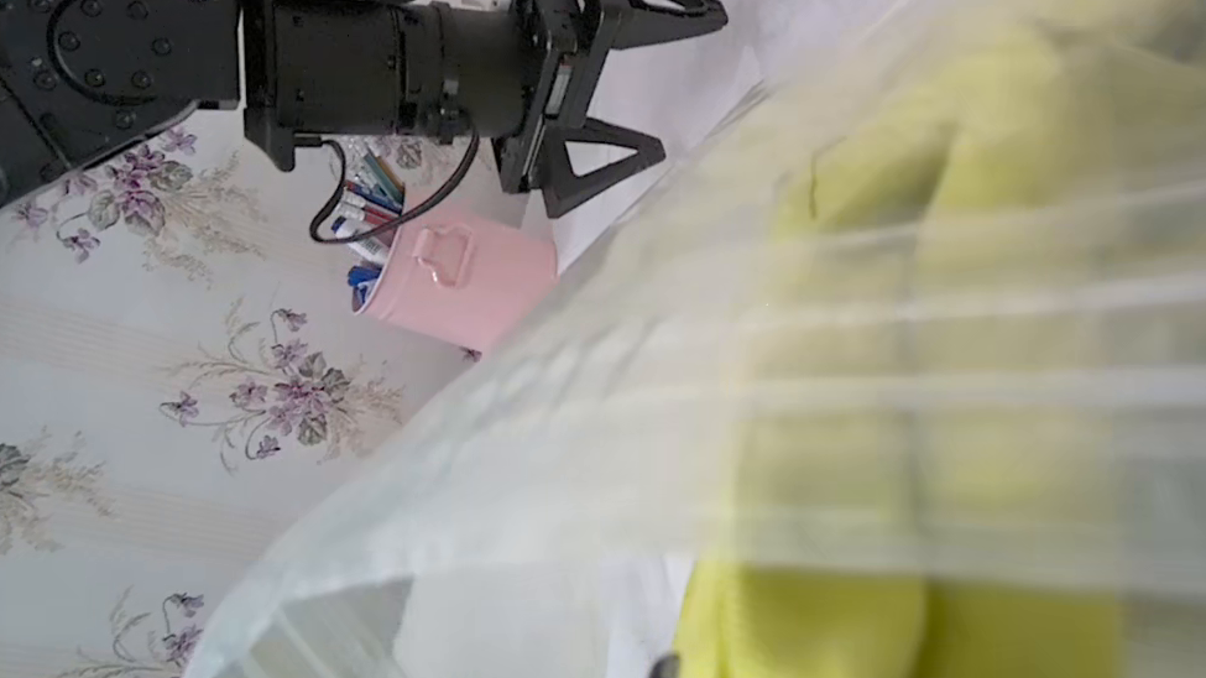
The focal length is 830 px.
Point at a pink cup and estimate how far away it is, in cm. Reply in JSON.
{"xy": [466, 272], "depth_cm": 56.4}
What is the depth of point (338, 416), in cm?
69.8
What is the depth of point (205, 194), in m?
0.657
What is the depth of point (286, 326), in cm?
68.2
